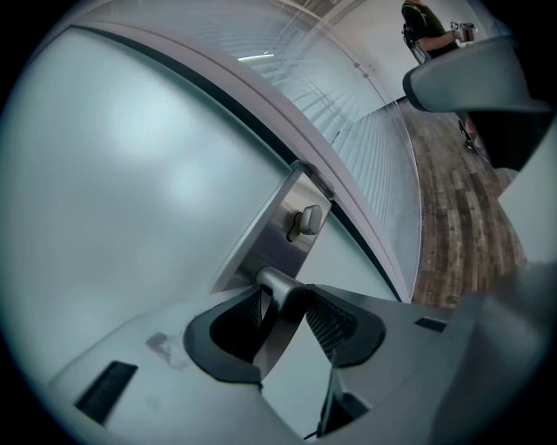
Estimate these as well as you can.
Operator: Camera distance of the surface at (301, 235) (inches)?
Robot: About 5.1 in
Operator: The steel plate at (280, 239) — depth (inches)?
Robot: About 4.8 in
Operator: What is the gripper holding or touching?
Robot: The gripper is holding a metal door handle.
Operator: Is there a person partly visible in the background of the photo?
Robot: Yes, part of a person can be seen near the top right.
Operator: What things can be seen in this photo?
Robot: Gripper jaws, door handle, metal plate, thumb-turn, door, blinds, wood-look floor, person
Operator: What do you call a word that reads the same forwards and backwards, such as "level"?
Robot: A word like that is called a palindrome.
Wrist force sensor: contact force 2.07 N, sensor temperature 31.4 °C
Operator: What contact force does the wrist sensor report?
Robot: 2.07 N
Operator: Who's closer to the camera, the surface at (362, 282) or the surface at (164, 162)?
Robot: The surface at (164, 162)
